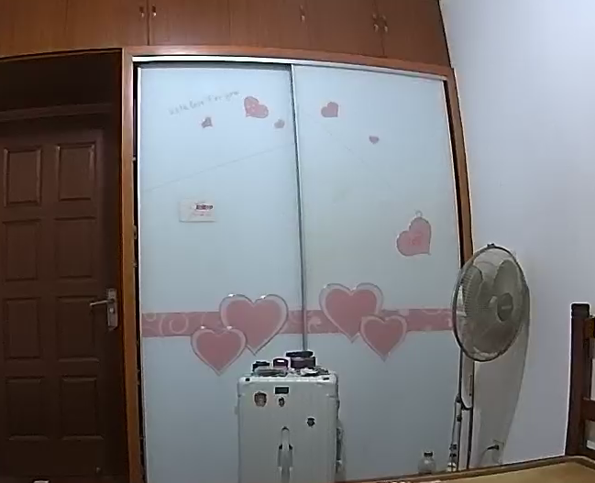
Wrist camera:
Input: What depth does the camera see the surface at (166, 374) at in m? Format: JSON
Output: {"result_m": 2.23}
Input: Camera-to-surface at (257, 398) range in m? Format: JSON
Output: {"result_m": 1.94}
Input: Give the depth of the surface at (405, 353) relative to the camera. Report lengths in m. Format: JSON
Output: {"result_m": 2.45}
